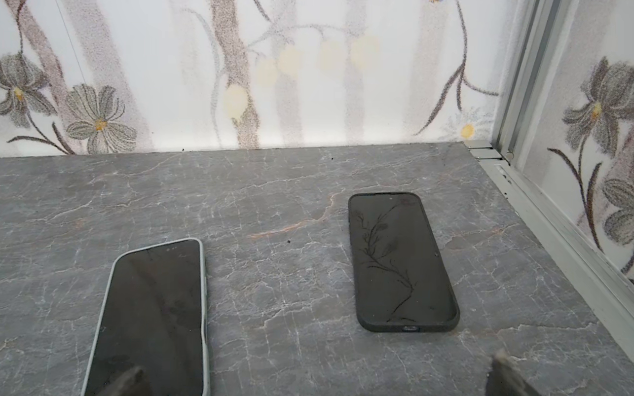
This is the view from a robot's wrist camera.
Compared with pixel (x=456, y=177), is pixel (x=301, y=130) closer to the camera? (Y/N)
N
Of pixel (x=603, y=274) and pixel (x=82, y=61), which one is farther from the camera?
pixel (x=82, y=61)
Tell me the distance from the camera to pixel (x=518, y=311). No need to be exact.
about 250 mm
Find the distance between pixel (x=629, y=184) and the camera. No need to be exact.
about 320 mm
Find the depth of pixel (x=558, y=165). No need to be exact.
about 413 mm
